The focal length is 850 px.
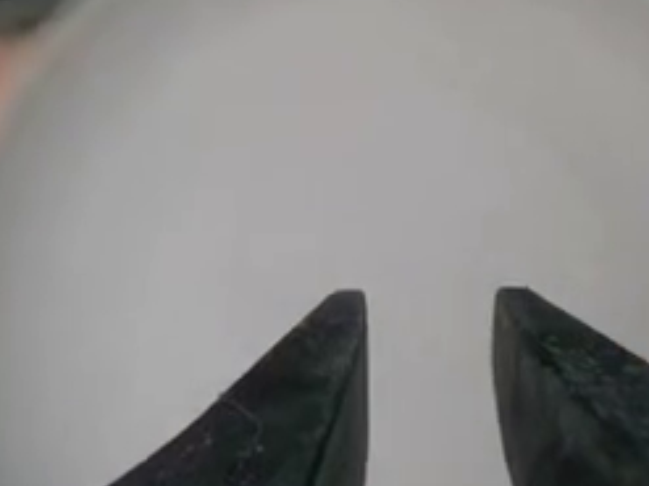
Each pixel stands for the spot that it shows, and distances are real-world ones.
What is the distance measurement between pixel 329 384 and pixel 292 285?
13.5cm

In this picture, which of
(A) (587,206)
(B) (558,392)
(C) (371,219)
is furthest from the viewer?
(C) (371,219)

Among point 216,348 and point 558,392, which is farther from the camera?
point 216,348

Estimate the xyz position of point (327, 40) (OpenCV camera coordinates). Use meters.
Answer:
(0.001, -0.050, 0.206)

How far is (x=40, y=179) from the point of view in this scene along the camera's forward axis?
0.709 ft

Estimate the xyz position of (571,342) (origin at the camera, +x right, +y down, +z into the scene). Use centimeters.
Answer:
(2.5, 1.0, 8.7)

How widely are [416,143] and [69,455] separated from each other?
0.115 m

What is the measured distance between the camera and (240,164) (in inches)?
8.51

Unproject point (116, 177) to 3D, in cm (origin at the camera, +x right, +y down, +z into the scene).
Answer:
(-5.2, -1.7, 21.8)

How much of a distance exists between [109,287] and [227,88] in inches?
2.33

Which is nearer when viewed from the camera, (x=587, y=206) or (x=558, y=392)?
(x=558, y=392)

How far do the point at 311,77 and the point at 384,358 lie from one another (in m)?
0.071

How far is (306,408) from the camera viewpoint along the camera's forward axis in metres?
0.073

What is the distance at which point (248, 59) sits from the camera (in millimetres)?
211

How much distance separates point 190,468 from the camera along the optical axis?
0.209 feet

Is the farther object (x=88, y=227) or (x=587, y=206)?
(x=88, y=227)

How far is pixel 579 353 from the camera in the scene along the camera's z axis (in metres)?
0.085

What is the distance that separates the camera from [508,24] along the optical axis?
0.609ft

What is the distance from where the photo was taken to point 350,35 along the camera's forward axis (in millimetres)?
204

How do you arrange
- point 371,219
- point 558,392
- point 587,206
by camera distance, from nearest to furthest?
1. point 558,392
2. point 587,206
3. point 371,219

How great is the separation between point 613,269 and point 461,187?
40mm

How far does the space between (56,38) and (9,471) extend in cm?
10.6

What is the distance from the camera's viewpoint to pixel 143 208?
8.64 inches
